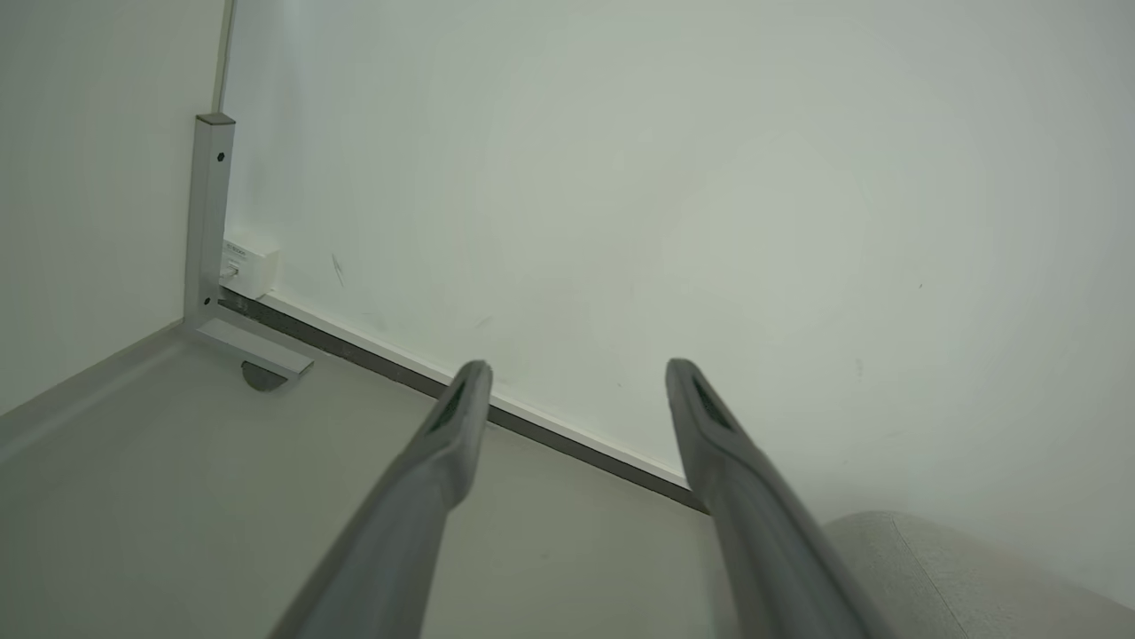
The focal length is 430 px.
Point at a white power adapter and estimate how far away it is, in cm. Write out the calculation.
Pixel: (250, 256)
Opposite edges: (243, 295), (253, 238)
Span in pixels = sqrt((253 - 243)**2 + (295 - 238)**2) = 58 px
Physical span ~ 10.1 cm
Distance = focal length * physical span / span in pixels = 430 * 10.1 / 58 = 74.9 cm
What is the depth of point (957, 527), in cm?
89.7
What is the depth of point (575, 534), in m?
0.740
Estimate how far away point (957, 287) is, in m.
0.676
